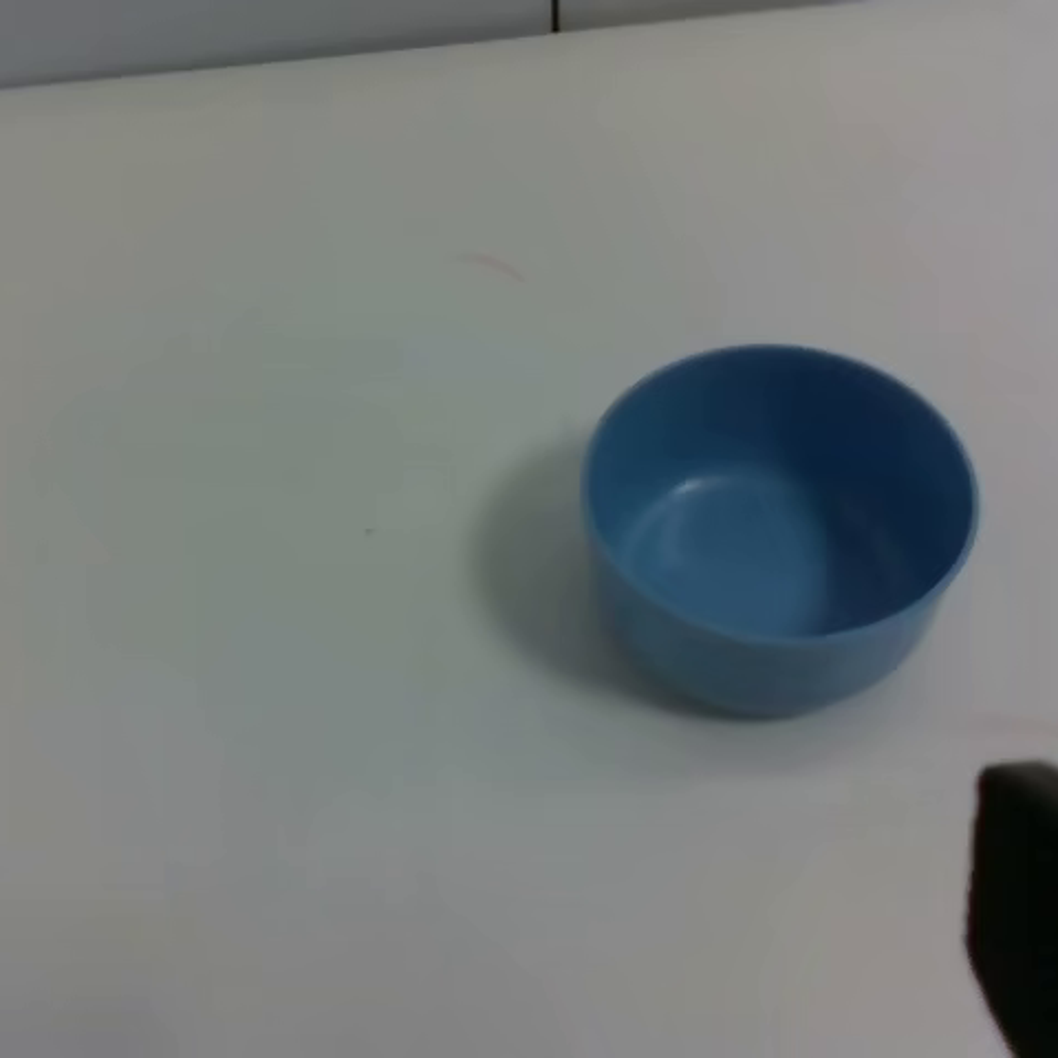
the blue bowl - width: 114 mm
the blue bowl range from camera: 465 mm
